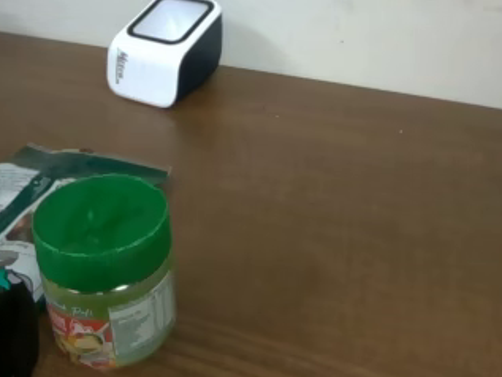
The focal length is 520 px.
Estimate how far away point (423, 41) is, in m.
0.593
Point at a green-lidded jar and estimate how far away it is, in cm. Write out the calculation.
Location: (102, 220)
Endpoints: (95, 178), (120, 365)
Size in pixels = sqrt((120 - 95)^2 + (365 - 178)^2) = 189 px
Physical size: about 9.8 cm
Depth = focal length * physical size / size in pixels = 520 * 9.8 / 189 = 27.0 cm
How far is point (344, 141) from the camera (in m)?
0.512
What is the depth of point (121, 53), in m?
0.543
